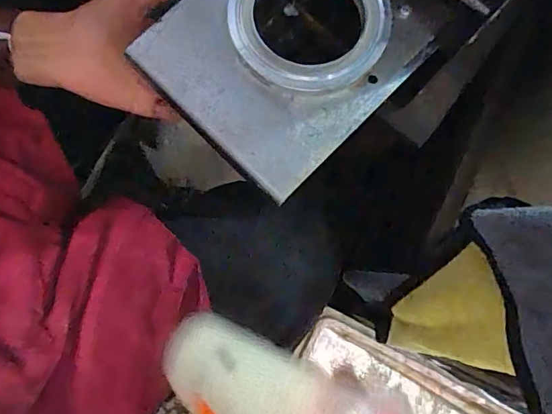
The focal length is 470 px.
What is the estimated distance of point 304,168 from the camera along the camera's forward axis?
360 millimetres

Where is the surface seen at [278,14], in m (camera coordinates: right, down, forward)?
(0.002, -0.196, 0.467)

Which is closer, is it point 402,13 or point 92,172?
point 402,13

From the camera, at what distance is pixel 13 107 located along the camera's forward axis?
1.390 feet

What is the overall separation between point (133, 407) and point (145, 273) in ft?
0.363

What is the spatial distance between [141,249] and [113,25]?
20.1 cm

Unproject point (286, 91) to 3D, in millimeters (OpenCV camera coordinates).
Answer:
(8, -90, 364)

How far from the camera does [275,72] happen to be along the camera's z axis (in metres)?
0.361

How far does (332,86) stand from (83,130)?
0.291 m

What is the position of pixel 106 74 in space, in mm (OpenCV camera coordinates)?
(-155, -121, 410)

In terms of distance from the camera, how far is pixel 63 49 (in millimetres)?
392

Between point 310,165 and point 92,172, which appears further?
point 92,172

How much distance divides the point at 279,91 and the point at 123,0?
6.51 inches

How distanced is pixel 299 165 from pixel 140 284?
0.544ft

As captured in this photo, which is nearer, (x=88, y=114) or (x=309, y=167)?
(x=309, y=167)

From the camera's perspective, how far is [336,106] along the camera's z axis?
36.9 cm

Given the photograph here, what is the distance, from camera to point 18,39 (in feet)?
1.232

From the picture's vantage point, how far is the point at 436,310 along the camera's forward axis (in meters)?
0.341

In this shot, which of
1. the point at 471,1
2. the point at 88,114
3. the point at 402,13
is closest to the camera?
the point at 471,1

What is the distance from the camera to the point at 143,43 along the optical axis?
0.365m

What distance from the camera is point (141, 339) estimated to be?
1.254ft

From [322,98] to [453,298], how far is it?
169mm

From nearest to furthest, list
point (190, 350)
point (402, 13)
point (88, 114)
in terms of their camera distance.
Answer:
point (190, 350) < point (402, 13) < point (88, 114)
